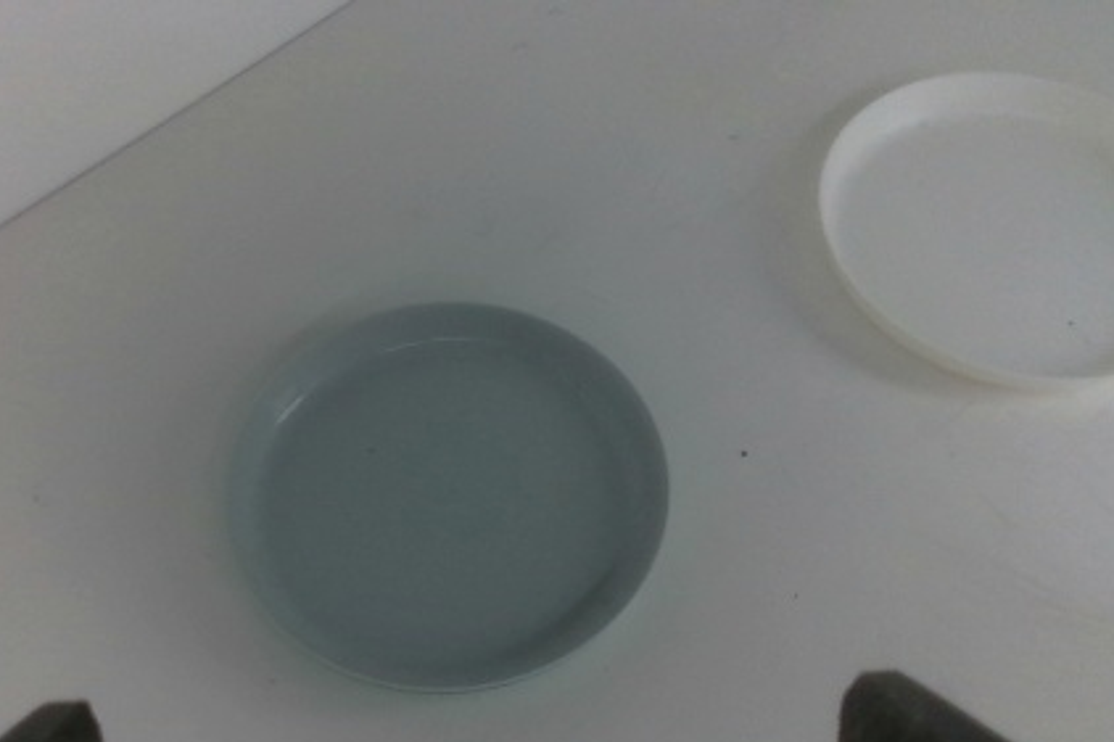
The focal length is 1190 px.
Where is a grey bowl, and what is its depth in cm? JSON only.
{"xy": [450, 495], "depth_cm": 52.8}
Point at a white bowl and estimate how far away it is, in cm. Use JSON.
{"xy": [1028, 225], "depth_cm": 59.0}
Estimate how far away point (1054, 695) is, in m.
0.46
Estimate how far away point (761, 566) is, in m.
0.50
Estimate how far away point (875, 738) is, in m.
0.11
